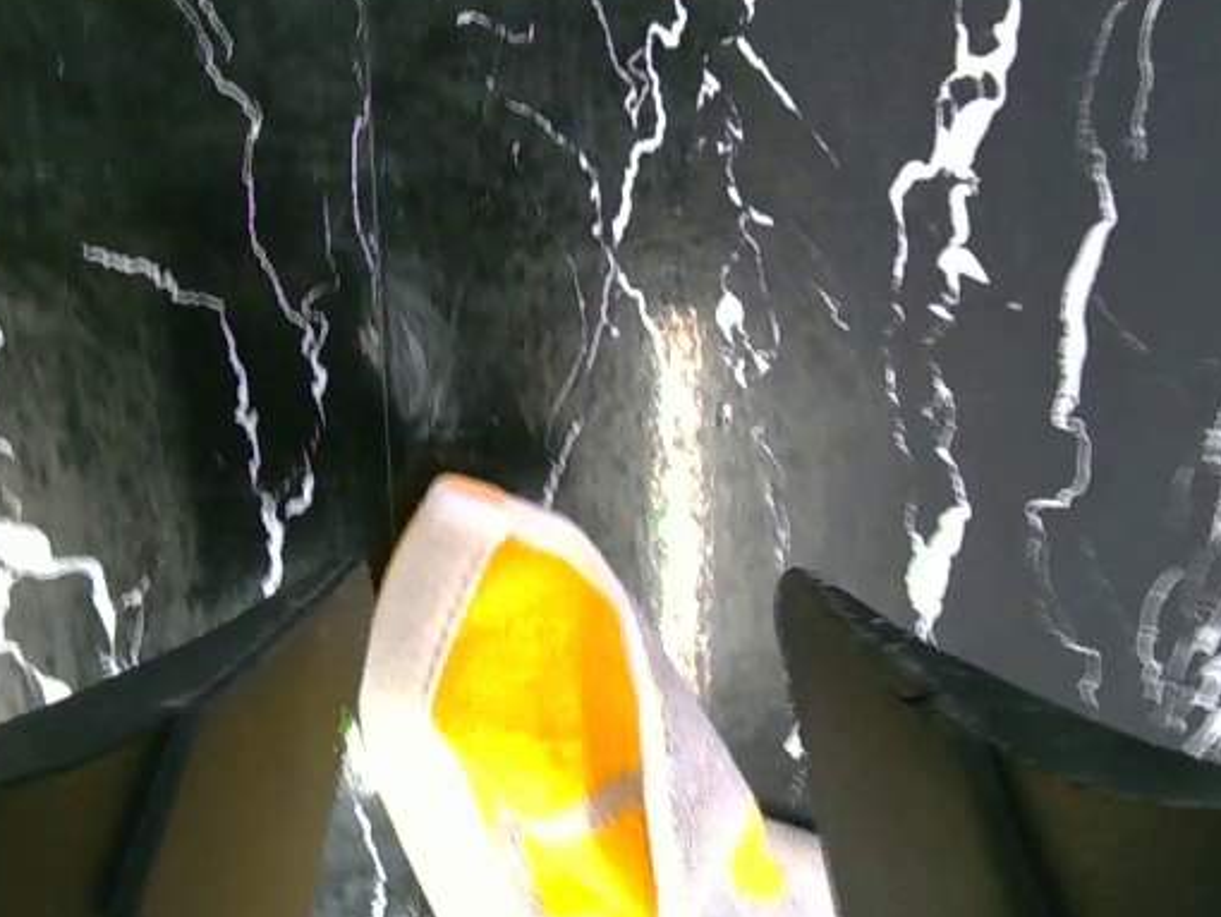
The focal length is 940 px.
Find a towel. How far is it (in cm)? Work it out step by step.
Location: (616, 894)
Endpoints: (412, 867), (711, 727)
Size in pixels = sqrt((711 - 412)**2 + (867 - 727)**2) = 330 px
Actual size ~ 6.7 cm
Depth = focal length * actual size / size in pixels = 940 * 6.7 / 330 = 19.1 cm
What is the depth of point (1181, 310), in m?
0.23
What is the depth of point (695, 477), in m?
0.19
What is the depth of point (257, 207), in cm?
14.9
